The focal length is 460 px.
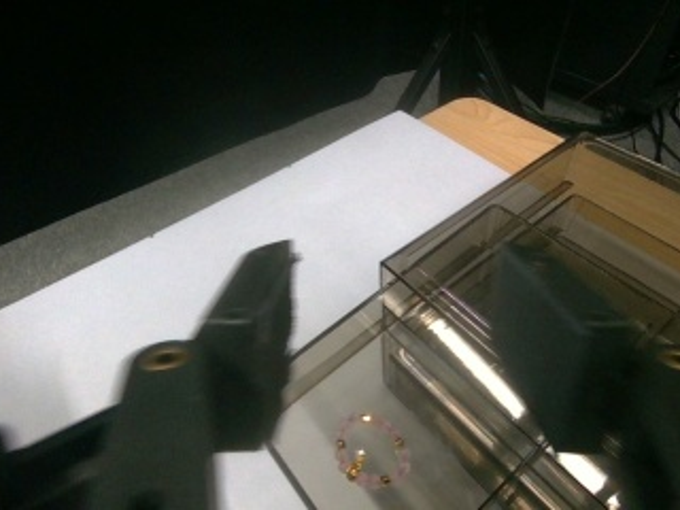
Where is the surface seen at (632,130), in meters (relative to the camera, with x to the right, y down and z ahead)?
(0.913, -0.388, 1.416)

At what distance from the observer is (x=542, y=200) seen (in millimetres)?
235

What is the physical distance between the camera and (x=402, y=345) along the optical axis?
19.3 cm

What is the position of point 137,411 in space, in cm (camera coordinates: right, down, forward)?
(-2.6, 2.0, 5.9)

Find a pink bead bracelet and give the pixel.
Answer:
(372,449)

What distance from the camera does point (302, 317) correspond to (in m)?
0.290

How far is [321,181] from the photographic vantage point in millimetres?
377

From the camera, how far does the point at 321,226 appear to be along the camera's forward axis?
0.343m

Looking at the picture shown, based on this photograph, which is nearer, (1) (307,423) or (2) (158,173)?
(1) (307,423)

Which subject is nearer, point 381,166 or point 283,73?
point 381,166

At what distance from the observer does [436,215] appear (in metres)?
0.343

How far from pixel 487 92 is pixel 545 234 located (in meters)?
1.272

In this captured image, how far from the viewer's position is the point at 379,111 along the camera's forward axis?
1538 mm

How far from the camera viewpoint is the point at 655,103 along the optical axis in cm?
136.1

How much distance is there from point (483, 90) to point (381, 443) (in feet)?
4.673

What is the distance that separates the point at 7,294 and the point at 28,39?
0.622 m

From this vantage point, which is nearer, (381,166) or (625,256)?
(625,256)

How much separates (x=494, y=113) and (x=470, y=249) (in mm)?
302
